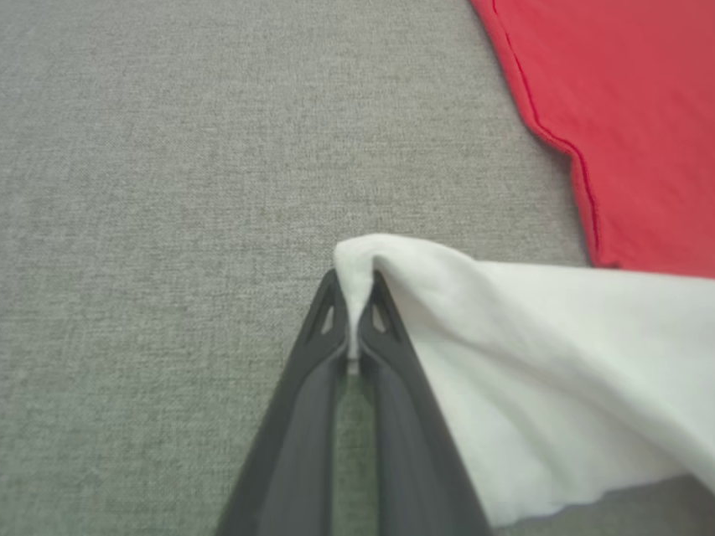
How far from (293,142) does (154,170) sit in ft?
0.160

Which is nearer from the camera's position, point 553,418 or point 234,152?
point 553,418

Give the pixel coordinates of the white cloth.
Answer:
[555,368]

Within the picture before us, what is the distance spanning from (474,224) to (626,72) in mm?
119

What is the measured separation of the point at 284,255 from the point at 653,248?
113 millimetres

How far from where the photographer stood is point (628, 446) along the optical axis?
0.103 meters

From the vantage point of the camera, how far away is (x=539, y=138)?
0.153m

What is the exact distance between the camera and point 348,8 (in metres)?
0.198

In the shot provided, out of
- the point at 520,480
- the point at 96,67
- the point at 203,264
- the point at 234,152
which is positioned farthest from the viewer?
the point at 96,67

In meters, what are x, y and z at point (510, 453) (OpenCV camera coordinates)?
(0.036, 0.044, 0.100)

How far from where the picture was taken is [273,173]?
0.447 ft

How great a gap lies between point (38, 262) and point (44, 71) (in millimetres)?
104

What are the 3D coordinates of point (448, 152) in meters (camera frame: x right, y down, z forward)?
(0.033, -0.041, 0.146)

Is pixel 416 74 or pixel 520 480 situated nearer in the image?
pixel 520 480

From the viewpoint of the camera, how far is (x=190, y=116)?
14.9 cm

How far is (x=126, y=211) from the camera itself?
12.6 cm

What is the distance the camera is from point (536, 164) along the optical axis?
14.6 centimetres

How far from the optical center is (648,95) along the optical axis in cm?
17.1
